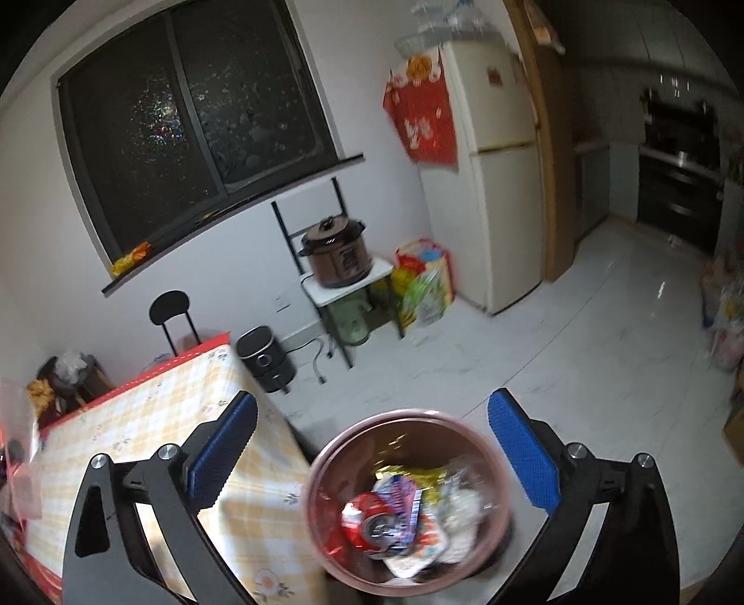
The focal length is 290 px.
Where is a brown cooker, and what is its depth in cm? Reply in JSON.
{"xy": [337, 256], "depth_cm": 117.8}
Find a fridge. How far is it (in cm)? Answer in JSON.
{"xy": [498, 186], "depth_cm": 110.3}
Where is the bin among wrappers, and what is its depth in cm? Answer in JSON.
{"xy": [419, 494], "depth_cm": 32.2}
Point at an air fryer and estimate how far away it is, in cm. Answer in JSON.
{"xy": [265, 359], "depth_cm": 137.8}
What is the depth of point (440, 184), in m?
1.324
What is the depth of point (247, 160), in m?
1.287
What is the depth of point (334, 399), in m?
1.349
